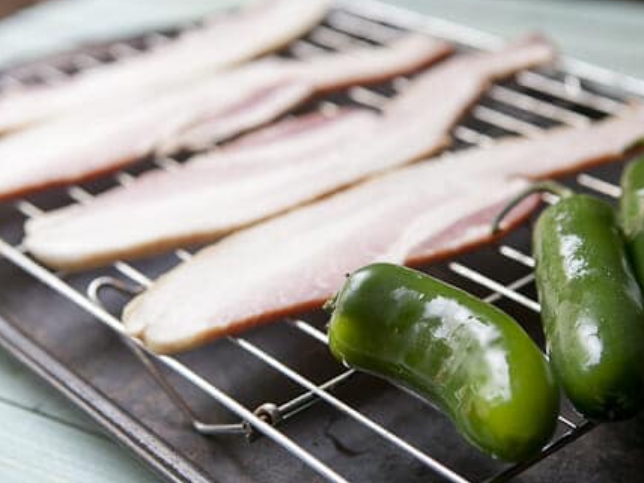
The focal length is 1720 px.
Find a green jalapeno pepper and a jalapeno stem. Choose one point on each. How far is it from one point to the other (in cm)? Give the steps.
Green jalapeno pepper: pixel (592, 307), depth ≈ 46.9 cm
Jalapeno stem: pixel (527, 194), depth ≈ 54.5 cm
Offset across the image ≈ 3.5 cm
Depth offset = 54.5 - 46.9 = 7.6 cm
Distance = sqrt(offset across the image^2 + depth offset^2) = sqrt(3.5^2 + 7.6^2) = 8.4 cm
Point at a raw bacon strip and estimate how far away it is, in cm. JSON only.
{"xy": [367, 232], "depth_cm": 56.8}
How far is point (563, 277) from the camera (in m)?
0.489
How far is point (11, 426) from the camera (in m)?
0.524
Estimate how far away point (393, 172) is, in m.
0.619
